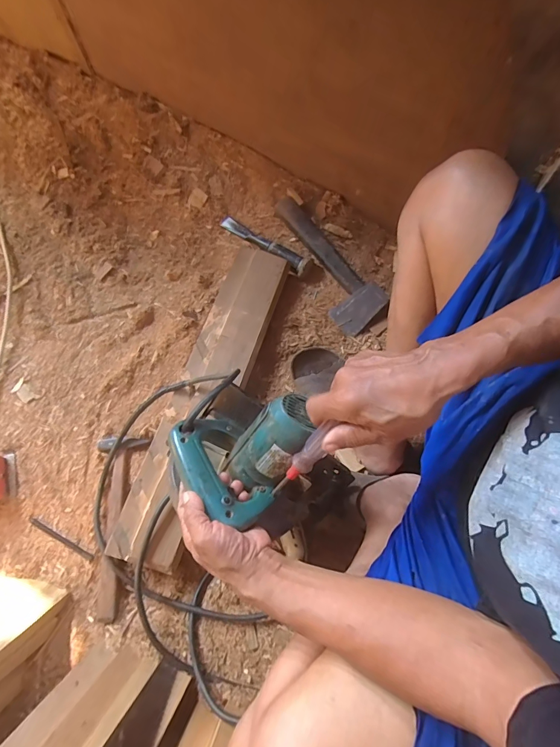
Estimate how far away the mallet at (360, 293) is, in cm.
79.9
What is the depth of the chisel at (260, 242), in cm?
83.0
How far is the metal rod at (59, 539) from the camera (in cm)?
63.8
